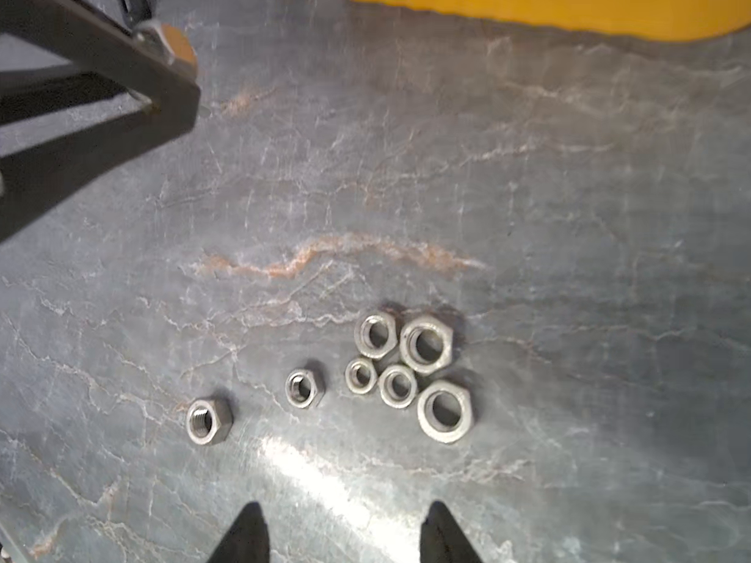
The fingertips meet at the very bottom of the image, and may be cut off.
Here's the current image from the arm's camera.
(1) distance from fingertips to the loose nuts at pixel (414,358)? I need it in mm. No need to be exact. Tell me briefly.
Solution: That's about 100 mm.
